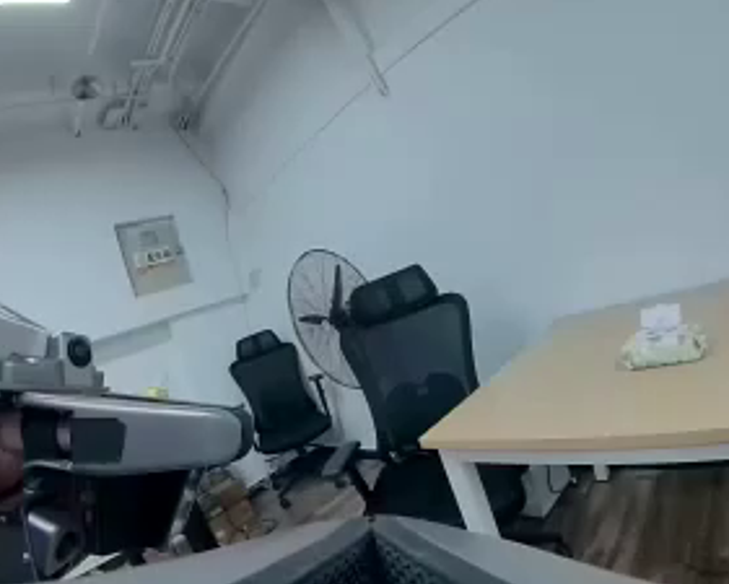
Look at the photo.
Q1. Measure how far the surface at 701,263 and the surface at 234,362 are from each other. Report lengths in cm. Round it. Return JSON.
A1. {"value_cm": 288}

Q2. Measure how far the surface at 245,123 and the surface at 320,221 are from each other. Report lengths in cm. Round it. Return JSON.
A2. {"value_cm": 112}

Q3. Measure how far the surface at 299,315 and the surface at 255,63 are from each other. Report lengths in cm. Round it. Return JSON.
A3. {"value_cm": 185}

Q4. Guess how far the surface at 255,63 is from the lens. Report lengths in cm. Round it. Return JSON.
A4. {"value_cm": 260}

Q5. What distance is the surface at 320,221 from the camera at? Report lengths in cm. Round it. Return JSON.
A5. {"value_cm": 249}

